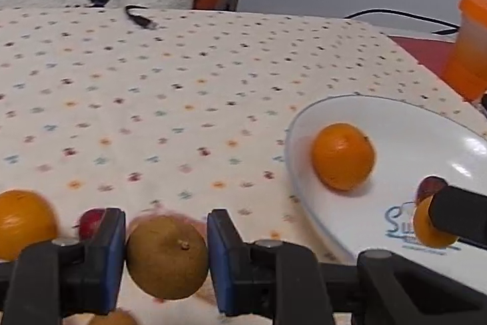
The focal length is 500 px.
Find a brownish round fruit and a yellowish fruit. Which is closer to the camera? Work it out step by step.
Brownish round fruit: at (165, 249), depth ~ 13.0 cm
Yellowish fruit: at (16, 219), depth ~ 21.3 cm
Comparison: 13.0 < 21.3
Closer: brownish round fruit
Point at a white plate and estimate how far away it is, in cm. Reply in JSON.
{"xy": [416, 143], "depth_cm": 34.6}
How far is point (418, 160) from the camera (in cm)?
34.0
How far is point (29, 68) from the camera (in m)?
0.39
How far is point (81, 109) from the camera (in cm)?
35.3
